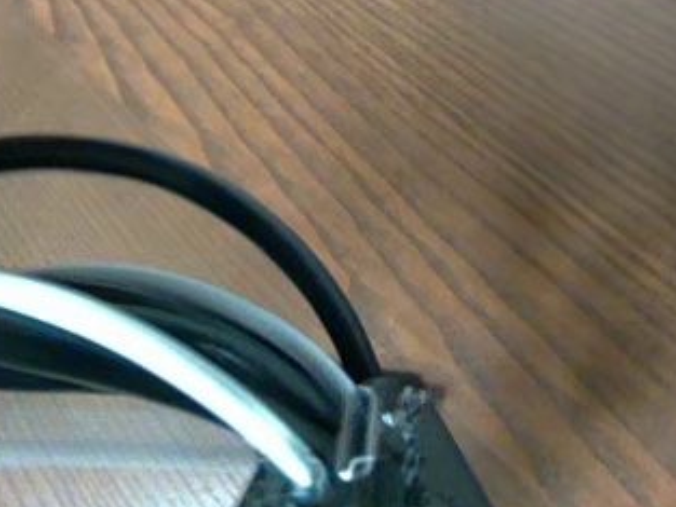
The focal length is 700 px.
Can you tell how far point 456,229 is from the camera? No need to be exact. 0.28 m.
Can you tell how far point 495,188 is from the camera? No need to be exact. 0.28 m.
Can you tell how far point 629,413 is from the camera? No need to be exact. 0.23 m.
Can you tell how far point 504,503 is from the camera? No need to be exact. 0.24 m.
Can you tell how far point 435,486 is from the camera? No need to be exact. 0.07 m.
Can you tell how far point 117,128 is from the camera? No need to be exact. 0.35 m.
